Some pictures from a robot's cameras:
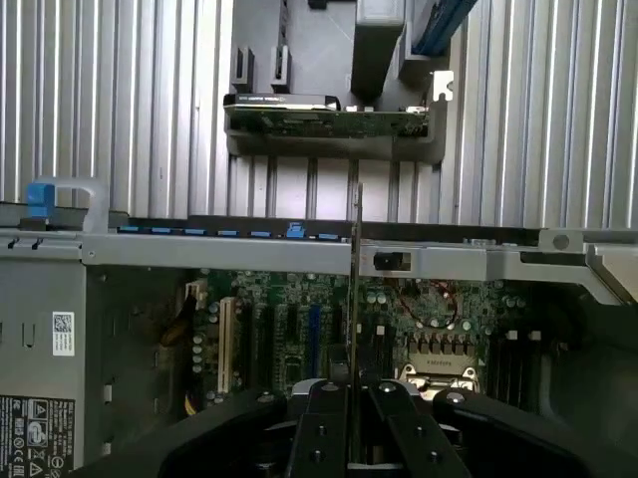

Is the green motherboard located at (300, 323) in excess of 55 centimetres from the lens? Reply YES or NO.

NO

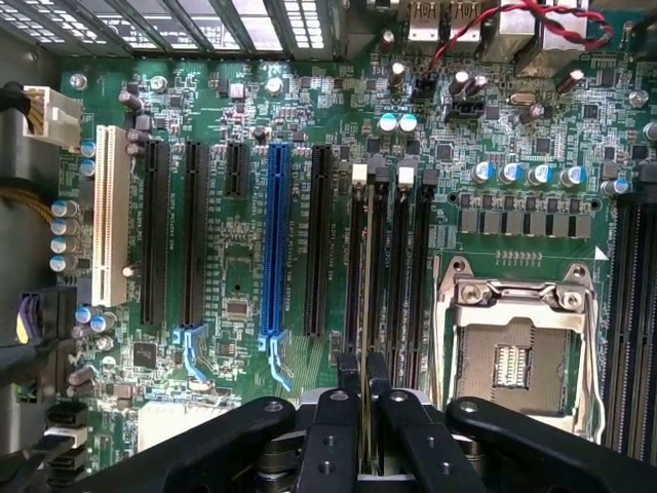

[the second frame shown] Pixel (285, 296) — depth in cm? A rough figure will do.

~20 centimetres

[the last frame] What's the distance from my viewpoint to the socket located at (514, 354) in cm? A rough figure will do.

~19 centimetres

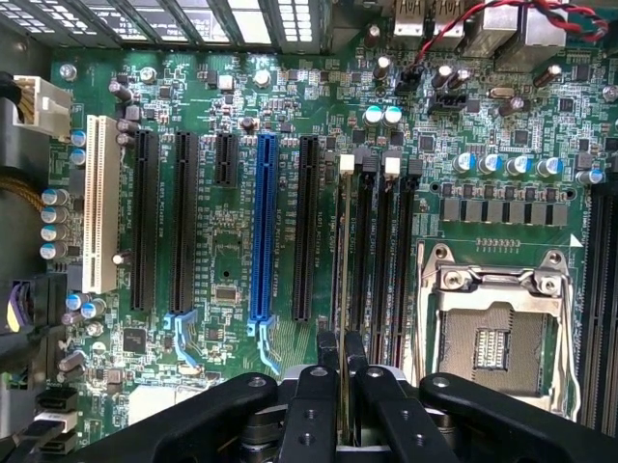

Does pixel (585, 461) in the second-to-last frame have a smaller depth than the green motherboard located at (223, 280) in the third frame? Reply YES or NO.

YES

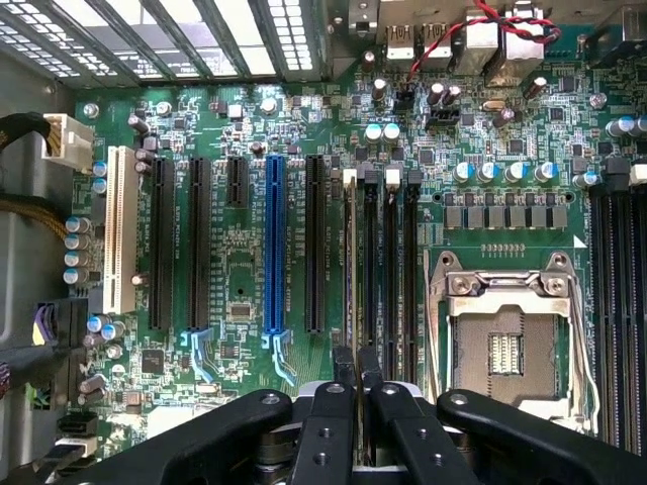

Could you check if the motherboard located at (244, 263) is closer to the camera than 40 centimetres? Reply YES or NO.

YES

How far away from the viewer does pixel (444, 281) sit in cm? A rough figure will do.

~20 centimetres

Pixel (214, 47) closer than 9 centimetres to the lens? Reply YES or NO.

NO

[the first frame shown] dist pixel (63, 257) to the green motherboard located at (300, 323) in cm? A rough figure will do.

~21 centimetres

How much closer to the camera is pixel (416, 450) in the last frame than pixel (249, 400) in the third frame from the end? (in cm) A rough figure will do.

12 centimetres

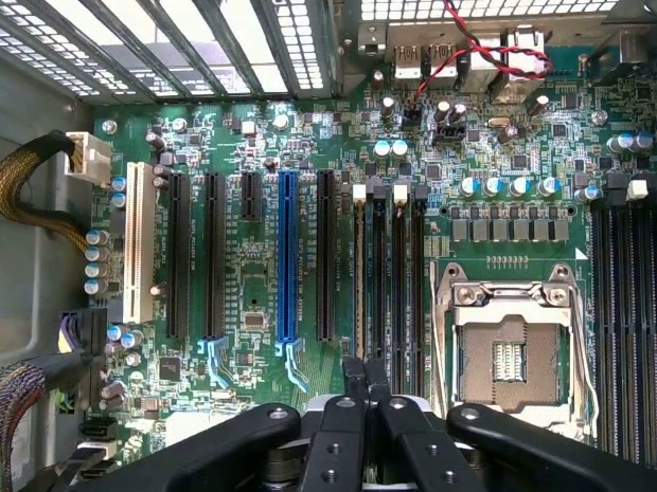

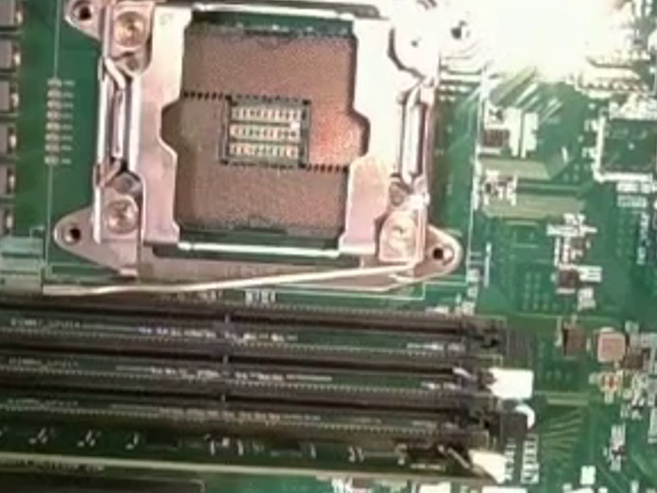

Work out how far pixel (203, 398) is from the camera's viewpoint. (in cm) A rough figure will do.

~23 centimetres

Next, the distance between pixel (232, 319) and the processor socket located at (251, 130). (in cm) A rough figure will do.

~5 centimetres

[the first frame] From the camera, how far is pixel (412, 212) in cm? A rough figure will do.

~37 centimetres

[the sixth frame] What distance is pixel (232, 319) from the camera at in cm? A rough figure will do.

~22 centimetres

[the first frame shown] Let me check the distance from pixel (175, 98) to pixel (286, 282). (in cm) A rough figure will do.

~21 centimetres

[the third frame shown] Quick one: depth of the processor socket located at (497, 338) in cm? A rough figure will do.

~19 centimetres

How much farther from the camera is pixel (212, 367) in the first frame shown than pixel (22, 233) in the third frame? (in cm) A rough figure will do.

19 centimetres

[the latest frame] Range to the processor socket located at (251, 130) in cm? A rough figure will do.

~23 centimetres

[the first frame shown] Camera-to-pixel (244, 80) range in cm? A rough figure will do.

~35 centimetres

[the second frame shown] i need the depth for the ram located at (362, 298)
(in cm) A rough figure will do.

~19 centimetres

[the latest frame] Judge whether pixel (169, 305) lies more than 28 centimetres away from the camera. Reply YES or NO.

NO

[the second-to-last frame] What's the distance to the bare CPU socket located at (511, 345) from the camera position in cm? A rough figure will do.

~21 centimetres

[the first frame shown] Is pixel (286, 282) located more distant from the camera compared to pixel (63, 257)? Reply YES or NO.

YES

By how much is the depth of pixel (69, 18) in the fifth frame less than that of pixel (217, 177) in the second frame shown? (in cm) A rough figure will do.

4 centimetres

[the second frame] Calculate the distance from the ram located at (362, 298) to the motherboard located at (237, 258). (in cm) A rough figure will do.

~6 centimetres

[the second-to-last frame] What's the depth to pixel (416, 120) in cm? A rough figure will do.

~22 centimetres

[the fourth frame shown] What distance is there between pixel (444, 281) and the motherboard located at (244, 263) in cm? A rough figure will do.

~10 centimetres

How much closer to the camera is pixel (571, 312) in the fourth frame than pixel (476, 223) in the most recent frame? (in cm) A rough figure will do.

4 centimetres

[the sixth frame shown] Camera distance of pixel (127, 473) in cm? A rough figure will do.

~23 centimetres

